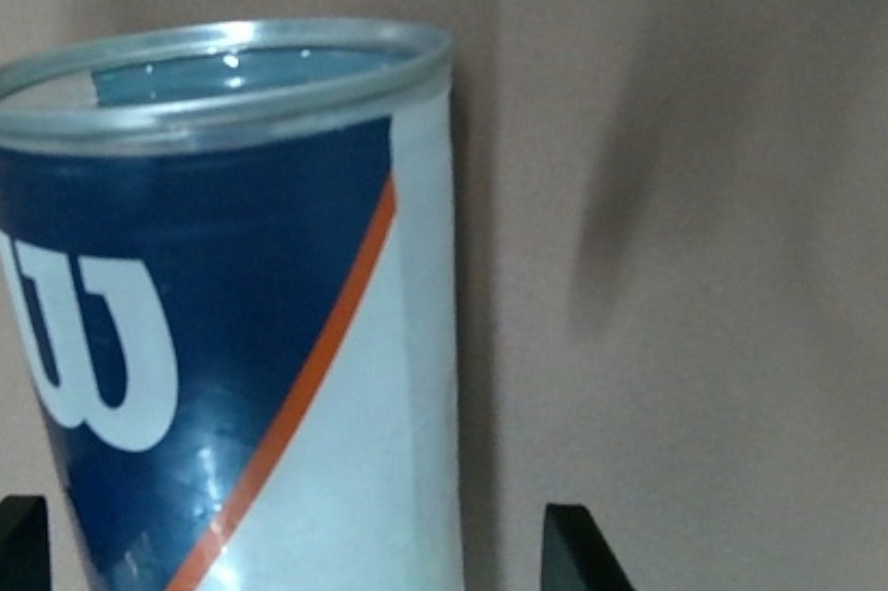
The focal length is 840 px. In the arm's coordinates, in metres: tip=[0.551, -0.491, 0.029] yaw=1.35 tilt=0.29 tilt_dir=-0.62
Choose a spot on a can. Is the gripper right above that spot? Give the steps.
Can: pixel (219, 198)
Going straight down, the gripper lands at: (296, 551)
Offset right in the image: about 0.000 m
Offset up in the image: about 0.084 m
Image right, in the arm's axes = (cos(yaw), sin(yaw)) = (cos(1.35), sin(1.35)) = (0.219, 0.976)
Image up, in the arm's axes = (-sin(yaw), cos(yaw)) = (-0.976, 0.219)
Move = offset right * image right + offset up * image up = 0.000 * (0.219, 0.976) + 0.084 * (-0.976, 0.219) = (-0.082, 0.018) m
New position = tip + move = (0.551, -0.491) + (-0.082, 0.018) = (0.469, -0.473) m
Distance to move = sqrt((-0.082)^2 + 0.018^2) = 0.084 m
Lined up (within 0.02 m)? 0.084 >= 0.02, so no
